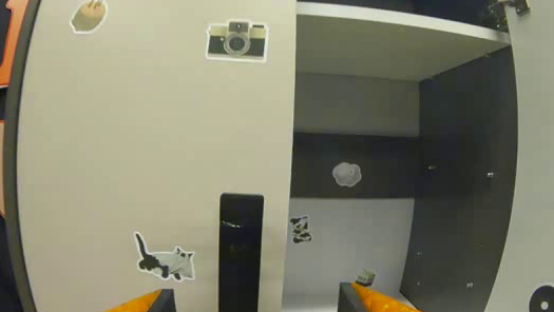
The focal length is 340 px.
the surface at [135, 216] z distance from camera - 25.4 cm.
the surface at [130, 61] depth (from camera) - 25.0 cm.
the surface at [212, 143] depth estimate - 25.3 cm.
